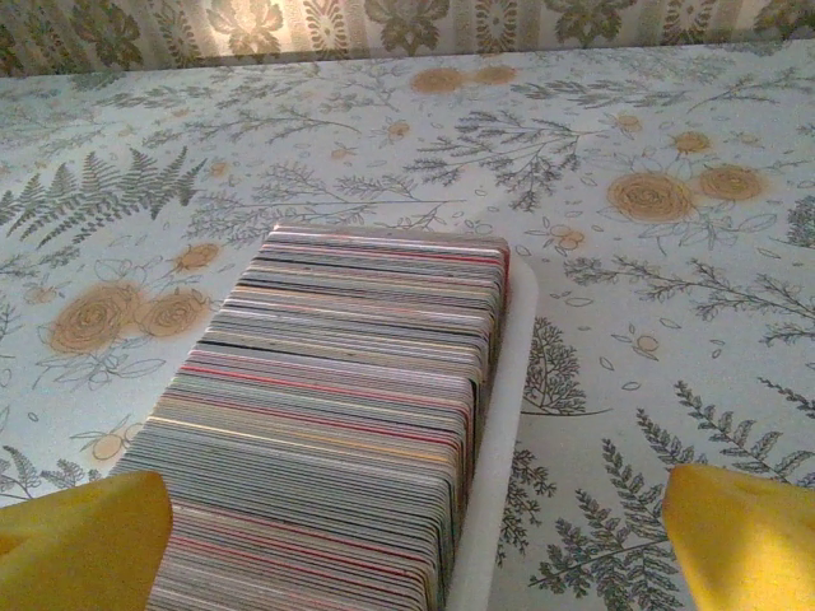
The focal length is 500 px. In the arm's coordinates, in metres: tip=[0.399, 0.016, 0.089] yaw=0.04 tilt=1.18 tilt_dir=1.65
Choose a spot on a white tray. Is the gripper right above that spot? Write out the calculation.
White tray: pixel (503, 420)
Spot straight below the gripper: (426, 527)
Error right in the image ≈ 0.021 m
Error up in the image ≈ 0.031 m
Image right, in the arm's axes = (cos(yaw), sin(yaw)) = (cos(0.04), sin(0.04)) = (0.999, 0.040)
Image up, in the arm's axes = (-sin(yaw), cos(yaw)) = (-0.040, 0.999)
Move = error right × image right + error up × image up = 0.021 × (0.999, 0.040) + 0.031 × (-0.040, 0.999) = (0.020, 0.032) m
New position = tip + move = (0.399, 0.016) + (0.020, 0.032) = (0.419, 0.048) m
Length of the move = √(0.020² + 0.032²) = 0.038 m
Lined up (within 0.02 m)? 0.038 ≥ 0.02, so no
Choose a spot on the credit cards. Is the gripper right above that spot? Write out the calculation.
Credit cards: pixel (344, 407)
Spot straight below the gripper: (426, 527)
Error right in the image ≈ -0.020 m
Error up in the image ≈ 0.031 m
Image right, in the arm's axes = (cos(yaw), sin(yaw)) = (cos(0.04), sin(0.04)) = (0.999, 0.040)
Image up, in the arm's axes = (-sin(yaw), cos(yaw)) = (-0.040, 0.999)
Move = error right × image right + error up × image up = -0.020 × (0.999, 0.040) + 0.031 × (-0.040, 0.999) = (-0.021, 0.030) m
New position = tip + move = (0.399, 0.016) + (-0.021, 0.030) = (0.378, 0.046) m
Length of the move = √((-0.021)² + 0.030²) = 0.037 m
Lined up (within 0.02 m)? 0.037 ≥ 0.02, so no
